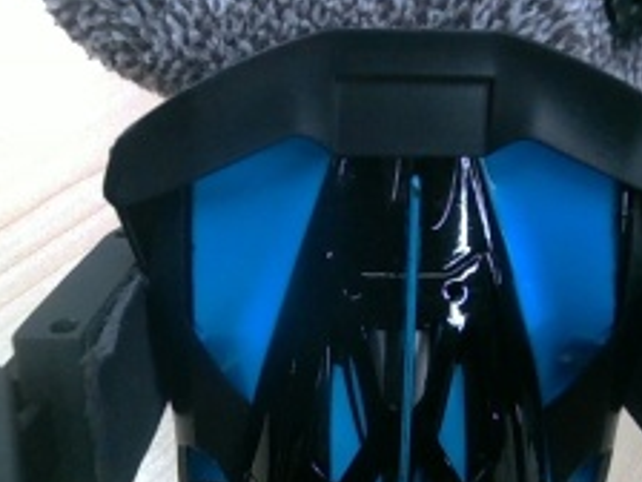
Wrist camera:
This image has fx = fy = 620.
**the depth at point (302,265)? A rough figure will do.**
about 7 cm

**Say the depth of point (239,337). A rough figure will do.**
about 7 cm

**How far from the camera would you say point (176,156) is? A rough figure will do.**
about 7 cm

